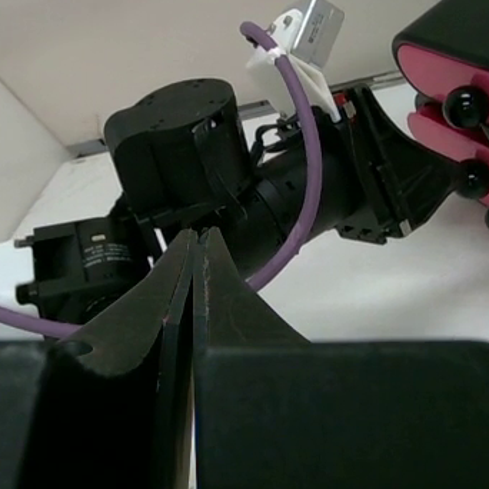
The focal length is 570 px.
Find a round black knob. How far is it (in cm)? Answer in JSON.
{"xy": [468, 105], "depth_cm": 37.0}
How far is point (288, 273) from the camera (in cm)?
56.6
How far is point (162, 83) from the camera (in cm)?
89.6
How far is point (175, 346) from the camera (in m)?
0.07
